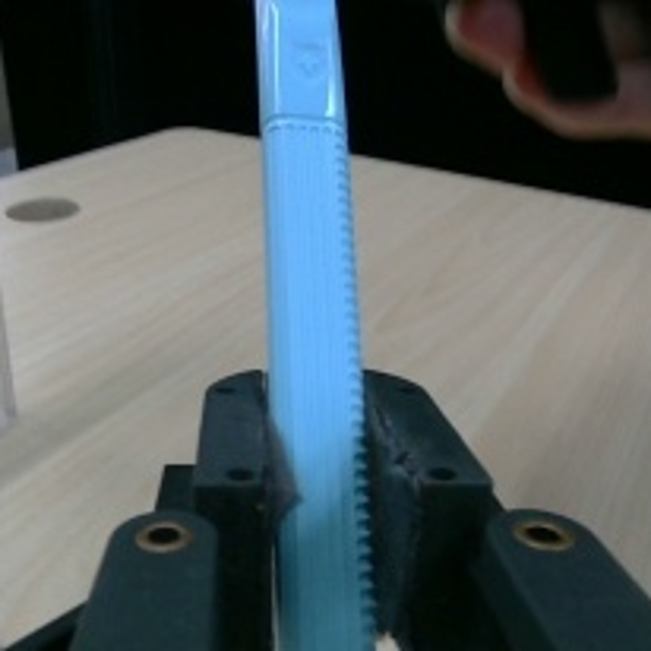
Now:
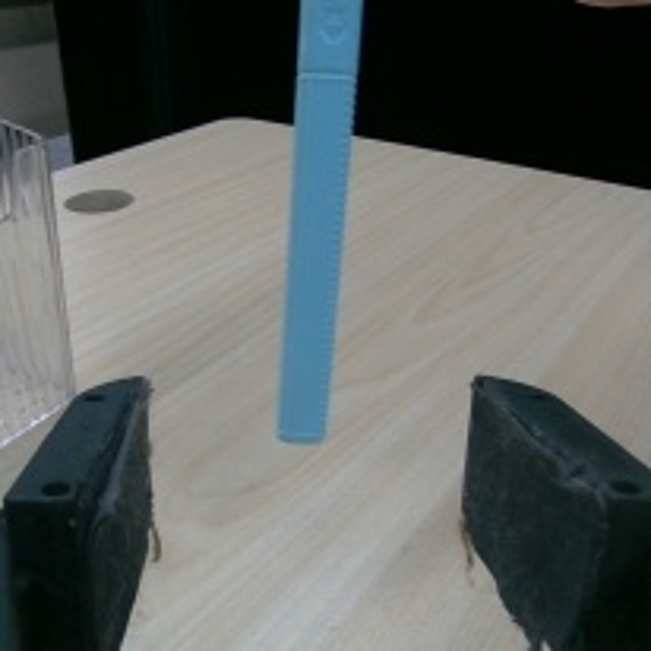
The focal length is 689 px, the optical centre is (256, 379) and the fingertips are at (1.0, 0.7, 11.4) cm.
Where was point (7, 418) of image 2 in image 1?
out of view
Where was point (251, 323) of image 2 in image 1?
[206, 335]
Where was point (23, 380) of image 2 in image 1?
out of view
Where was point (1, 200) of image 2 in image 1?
out of view
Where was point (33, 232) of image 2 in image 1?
out of view
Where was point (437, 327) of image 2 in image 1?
[402, 336]
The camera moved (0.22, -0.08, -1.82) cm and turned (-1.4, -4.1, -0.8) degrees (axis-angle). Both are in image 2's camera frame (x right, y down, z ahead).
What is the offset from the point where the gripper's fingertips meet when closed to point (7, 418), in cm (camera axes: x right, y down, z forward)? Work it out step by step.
Match in image 1: out of view, so can't triangulate
Depth ≈ 25.8 cm
Right of the camera = (x - centre x) * depth / focal length = (7 - 256) * 25.8 / 689 = -9.3 cm
Down from the camera = (y - centre y) * depth / focal length = (418 - 379) * 25.8 / 689 = 1.5 cm
Offset = (right, down, depth) - fingertips = (-9.3, 1.5, 25.8) - (1.0, 0.7, 11.4) = (-10.3, 0.8, 14.4) cm
Between the fingers? no
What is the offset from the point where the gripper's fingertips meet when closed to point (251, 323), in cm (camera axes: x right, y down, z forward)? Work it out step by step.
Match in image 1: (206, 335)
Lens distortion: small
With the camera's turn undone = (206, 335) rotated by (1.4, 4.1, 0.8) degrees = (256, 318)
Disparity in x = 256 - 251 = 5 px, too small to triangulate
Depth ≈ 33.8 cm
Right of the camera = (x - centre x) * depth / focal length = (251 - 256) * 33.8 / 689 = -0.2 cm
Down from the camera = (y - centre y) * depth / focal length = (323 - 379) * 33.8 / 689 = -2.7 cm
Offset = (right, down, depth) - fingertips = (-0.2, -2.7, 33.8) - (1.0, 0.7, 11.4) = (-1.2, -3.4, 22.4) cm
Between the fingers? no
